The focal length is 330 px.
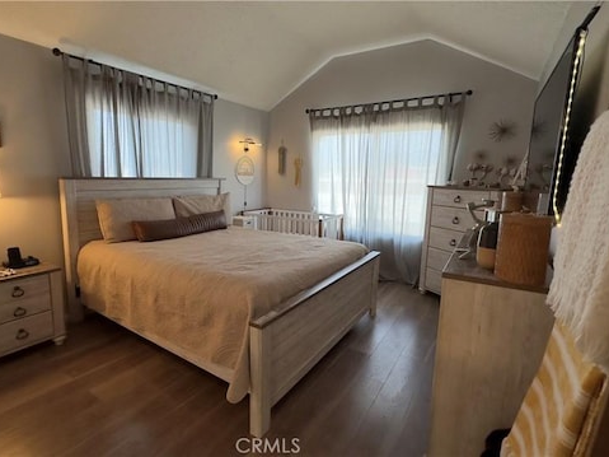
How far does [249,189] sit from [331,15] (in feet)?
7.96

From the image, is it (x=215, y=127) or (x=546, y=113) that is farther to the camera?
(x=215, y=127)

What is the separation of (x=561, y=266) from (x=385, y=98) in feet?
12.2

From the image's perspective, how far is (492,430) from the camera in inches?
52.7

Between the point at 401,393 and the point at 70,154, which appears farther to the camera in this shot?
the point at 70,154

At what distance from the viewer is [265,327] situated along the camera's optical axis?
1.62 m

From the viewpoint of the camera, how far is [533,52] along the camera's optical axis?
2.86 metres

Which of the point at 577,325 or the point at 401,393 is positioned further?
the point at 401,393

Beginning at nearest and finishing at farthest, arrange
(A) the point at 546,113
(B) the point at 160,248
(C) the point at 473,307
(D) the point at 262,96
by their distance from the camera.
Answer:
(C) the point at 473,307, (A) the point at 546,113, (B) the point at 160,248, (D) the point at 262,96

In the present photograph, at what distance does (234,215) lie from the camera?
4583 millimetres

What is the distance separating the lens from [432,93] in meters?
3.88

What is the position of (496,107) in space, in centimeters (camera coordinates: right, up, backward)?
(196, 124, -361)

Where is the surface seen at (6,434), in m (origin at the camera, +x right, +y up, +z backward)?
(-1.48, -1.03, -1.55)

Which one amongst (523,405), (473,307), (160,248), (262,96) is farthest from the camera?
(262,96)

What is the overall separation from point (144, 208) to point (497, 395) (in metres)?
2.86

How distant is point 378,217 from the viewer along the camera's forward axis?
4328 millimetres

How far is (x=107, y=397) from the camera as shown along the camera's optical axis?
6.11 ft

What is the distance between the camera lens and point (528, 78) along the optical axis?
346 centimetres

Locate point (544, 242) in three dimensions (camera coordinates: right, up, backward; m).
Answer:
(0.80, -0.05, -1.19)

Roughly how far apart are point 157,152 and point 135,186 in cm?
50

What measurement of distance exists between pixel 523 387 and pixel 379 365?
1.17 m

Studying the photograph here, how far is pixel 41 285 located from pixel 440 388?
2582mm

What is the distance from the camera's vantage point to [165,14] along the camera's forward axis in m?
2.68
